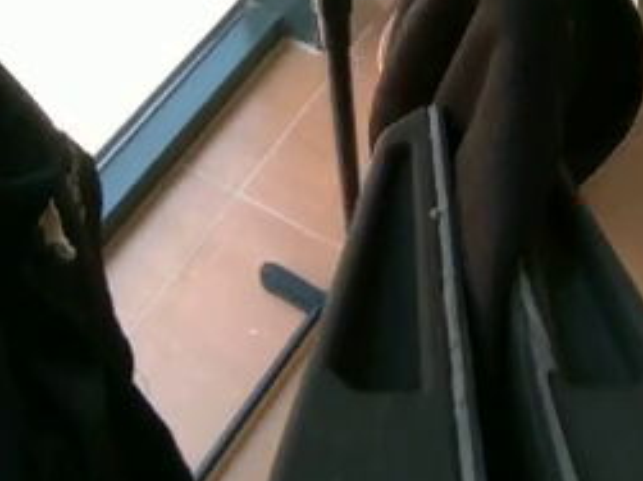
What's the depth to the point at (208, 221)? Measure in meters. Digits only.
1.521
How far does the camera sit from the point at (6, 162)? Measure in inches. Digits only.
15.4
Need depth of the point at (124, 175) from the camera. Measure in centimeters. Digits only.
152.4
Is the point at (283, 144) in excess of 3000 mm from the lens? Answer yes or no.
no
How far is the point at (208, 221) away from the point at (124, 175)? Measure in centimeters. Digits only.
17.4
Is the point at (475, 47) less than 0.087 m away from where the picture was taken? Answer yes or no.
no
